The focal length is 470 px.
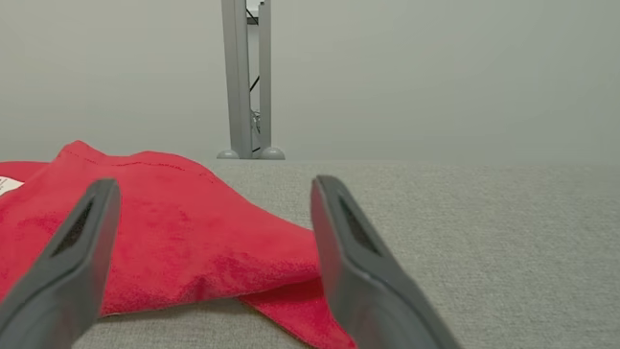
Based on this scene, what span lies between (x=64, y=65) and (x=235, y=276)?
1.920ft

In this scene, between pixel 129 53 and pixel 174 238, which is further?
pixel 129 53

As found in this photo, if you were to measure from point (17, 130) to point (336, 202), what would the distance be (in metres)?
0.80

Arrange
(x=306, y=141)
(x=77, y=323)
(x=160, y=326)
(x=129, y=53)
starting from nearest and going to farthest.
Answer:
(x=77, y=323)
(x=160, y=326)
(x=129, y=53)
(x=306, y=141)

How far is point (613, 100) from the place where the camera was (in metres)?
0.76

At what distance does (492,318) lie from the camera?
0.29m

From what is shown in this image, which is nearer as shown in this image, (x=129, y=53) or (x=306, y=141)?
(x=129, y=53)

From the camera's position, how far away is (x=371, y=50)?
2.315ft

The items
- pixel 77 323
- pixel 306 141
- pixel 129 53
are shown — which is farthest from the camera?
pixel 306 141

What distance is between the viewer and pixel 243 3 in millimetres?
662

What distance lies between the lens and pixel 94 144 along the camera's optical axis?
2.409 ft

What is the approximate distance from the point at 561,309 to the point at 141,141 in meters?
0.62

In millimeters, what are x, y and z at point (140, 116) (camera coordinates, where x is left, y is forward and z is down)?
(272, 723, -93)

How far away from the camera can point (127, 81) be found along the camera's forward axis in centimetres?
69.4

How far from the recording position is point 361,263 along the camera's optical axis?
86 mm

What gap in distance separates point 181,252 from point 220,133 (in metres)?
0.51

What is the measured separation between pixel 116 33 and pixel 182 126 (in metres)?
0.18

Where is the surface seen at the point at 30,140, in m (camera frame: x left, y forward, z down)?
(0.473, 0.728, -0.056)

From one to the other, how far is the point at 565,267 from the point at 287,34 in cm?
47.6

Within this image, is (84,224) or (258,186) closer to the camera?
(84,224)

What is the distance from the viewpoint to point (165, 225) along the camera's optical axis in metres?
0.27

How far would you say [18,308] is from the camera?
0.214 feet

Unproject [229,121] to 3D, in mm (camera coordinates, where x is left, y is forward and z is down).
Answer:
(128, 740, -85)
